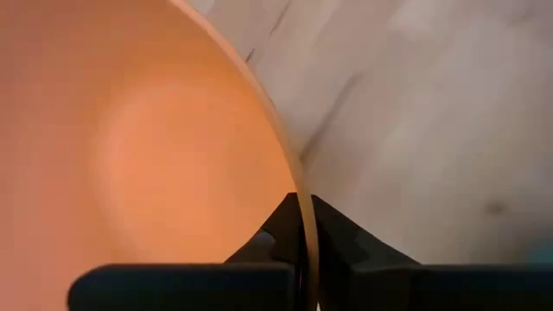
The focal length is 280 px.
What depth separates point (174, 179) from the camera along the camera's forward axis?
0.495 feet

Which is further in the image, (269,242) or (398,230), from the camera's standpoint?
(398,230)

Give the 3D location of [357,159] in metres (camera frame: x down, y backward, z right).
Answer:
(0.001, -0.224, 0.063)

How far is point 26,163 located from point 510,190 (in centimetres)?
31.0

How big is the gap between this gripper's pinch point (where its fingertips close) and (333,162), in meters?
0.123

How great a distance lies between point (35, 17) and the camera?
11.5cm

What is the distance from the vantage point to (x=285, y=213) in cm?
8.5

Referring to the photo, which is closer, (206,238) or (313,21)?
(206,238)

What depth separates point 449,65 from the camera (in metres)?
0.212

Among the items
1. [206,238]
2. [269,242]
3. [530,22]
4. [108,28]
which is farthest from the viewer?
[530,22]

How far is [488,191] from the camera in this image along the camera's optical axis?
0.687 feet

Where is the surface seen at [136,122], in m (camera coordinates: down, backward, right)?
(-0.020, -0.150, -0.077)

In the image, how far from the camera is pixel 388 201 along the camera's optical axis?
220 mm

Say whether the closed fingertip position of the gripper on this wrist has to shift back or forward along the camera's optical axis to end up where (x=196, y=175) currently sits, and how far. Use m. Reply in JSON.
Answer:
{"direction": "forward", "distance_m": 0.037}

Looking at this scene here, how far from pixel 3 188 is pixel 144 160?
0.067 m

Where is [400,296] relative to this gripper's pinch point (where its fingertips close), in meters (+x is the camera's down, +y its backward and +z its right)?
(0.001, 0.070, 0.007)

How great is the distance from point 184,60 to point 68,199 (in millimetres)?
102

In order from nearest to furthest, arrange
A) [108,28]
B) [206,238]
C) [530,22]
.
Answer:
[108,28]
[206,238]
[530,22]

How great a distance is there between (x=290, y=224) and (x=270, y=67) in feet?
0.598

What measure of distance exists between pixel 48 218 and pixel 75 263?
2.8cm

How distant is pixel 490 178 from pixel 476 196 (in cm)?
1.7

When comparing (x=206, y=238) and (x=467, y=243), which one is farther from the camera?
(x=467, y=243)

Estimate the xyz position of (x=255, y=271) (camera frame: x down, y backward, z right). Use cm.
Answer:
(1.4, -3.4, -0.3)

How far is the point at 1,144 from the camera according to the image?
136 millimetres

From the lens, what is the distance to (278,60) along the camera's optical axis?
232mm

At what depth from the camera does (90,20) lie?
4.65 inches

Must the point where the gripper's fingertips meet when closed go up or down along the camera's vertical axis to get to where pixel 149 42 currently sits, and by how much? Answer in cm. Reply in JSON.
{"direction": "up", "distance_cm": 7.0}
